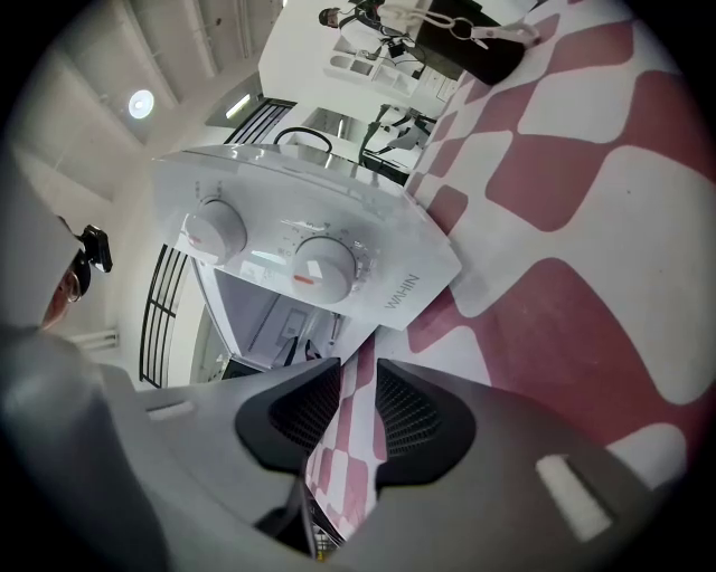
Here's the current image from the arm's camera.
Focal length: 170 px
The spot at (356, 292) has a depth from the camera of 0.107 meters.
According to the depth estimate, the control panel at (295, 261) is 0.082 meters from the camera.
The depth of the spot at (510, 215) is 0.077 meters.
